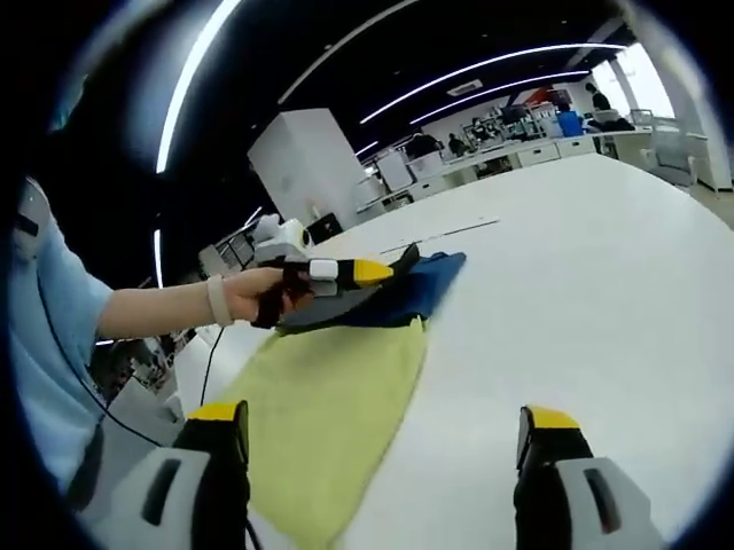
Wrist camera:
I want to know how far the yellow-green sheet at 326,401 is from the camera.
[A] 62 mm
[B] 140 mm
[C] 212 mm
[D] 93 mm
[C]
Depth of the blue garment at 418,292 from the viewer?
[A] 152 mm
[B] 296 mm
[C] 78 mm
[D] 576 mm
[B]
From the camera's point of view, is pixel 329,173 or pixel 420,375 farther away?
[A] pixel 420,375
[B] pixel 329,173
[B]
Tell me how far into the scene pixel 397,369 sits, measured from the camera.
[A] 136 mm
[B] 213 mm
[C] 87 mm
[B]
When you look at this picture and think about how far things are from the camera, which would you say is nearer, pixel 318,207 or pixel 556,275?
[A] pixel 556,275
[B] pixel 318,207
[A]
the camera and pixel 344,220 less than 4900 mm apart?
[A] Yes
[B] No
[A]
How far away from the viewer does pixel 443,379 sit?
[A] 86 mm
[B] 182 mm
[B]
